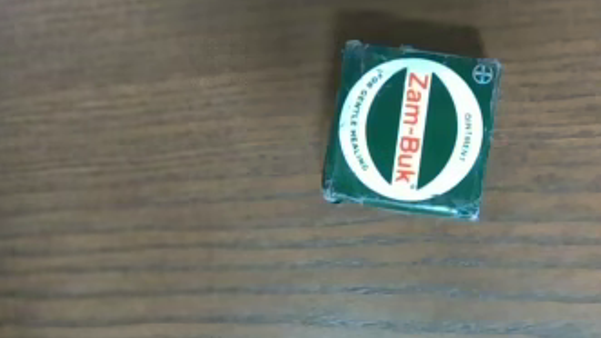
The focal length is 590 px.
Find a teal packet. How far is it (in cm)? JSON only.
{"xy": [409, 146], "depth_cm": 23.0}
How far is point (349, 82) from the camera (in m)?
0.23
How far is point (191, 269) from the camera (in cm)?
26.0
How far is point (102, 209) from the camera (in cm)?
26.2
